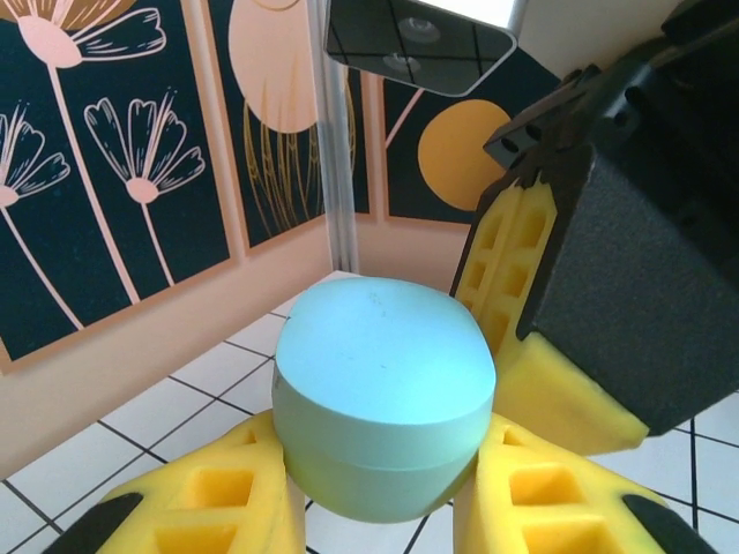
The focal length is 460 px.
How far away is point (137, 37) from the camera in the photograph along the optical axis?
0.527 meters

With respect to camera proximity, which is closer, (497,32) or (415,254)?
(497,32)

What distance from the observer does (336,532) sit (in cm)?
39.5

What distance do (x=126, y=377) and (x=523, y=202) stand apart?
610mm

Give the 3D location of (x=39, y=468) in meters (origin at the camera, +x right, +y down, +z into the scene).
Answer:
(-0.349, 0.201, 0.482)

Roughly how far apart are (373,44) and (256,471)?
101mm

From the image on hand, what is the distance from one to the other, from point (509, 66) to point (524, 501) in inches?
28.28

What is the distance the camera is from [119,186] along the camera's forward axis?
0.538 m

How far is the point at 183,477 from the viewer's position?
0.065 meters

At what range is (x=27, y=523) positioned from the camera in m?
0.422

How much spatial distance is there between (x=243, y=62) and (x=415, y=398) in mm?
710

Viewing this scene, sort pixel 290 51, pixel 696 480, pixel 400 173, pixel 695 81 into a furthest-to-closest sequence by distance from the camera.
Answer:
1. pixel 400 173
2. pixel 290 51
3. pixel 696 480
4. pixel 695 81

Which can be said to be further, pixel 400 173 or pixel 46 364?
pixel 400 173

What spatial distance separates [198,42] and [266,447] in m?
0.655

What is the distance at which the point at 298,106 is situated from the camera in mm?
782

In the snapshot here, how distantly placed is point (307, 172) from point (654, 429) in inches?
31.28

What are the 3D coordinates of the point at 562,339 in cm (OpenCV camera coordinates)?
(3.7, 1.1, 8.5)

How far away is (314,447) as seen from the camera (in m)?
0.070

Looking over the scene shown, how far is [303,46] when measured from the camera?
766mm

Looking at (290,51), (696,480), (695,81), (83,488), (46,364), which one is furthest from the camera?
(290,51)

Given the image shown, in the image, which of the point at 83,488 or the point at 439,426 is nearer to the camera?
the point at 439,426

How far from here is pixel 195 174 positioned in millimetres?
627

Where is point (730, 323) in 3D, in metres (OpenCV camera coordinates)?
(0.070, 0.009, 0.087)
